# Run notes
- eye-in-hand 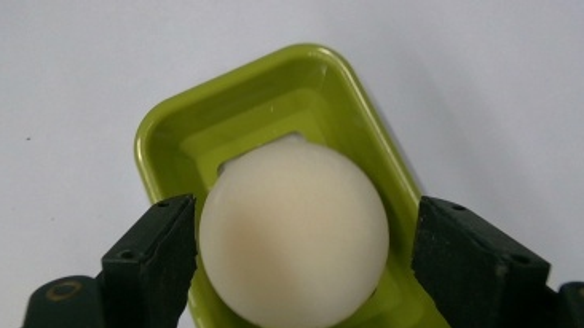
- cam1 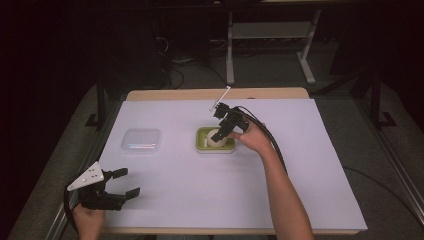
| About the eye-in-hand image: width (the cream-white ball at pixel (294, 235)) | 6 centimeters |
